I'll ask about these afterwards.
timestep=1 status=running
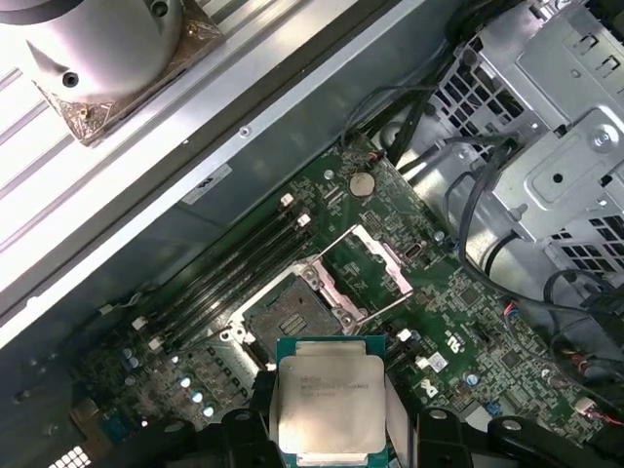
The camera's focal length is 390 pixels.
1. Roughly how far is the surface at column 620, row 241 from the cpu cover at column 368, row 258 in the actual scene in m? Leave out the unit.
0.167
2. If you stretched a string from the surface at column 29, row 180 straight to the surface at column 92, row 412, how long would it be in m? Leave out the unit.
0.212
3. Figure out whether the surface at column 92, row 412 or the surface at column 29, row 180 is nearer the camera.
surface at column 92, row 412
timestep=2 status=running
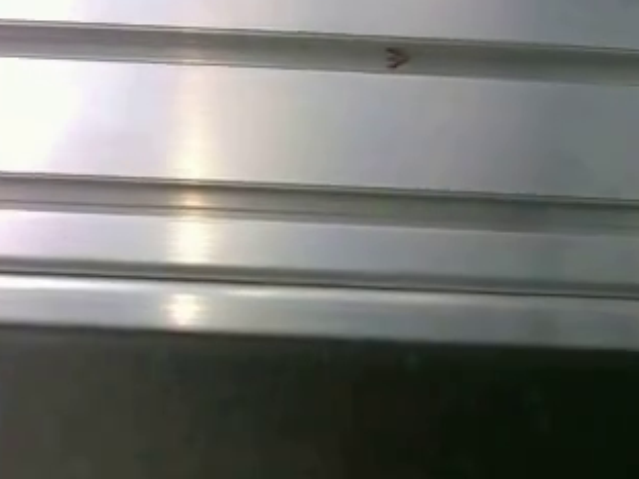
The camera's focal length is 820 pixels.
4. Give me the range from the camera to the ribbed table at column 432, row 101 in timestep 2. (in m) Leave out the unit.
0.217
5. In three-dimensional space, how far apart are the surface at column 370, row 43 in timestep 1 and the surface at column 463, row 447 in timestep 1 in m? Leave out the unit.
0.155
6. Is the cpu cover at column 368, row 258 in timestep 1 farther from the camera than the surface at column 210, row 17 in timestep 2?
Yes
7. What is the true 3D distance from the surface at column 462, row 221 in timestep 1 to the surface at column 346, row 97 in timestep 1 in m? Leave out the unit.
0.113
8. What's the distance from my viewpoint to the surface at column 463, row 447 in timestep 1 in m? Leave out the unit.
0.096
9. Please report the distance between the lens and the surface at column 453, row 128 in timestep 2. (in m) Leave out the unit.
0.215
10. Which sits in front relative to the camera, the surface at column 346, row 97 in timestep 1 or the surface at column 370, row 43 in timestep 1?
surface at column 370, row 43 in timestep 1
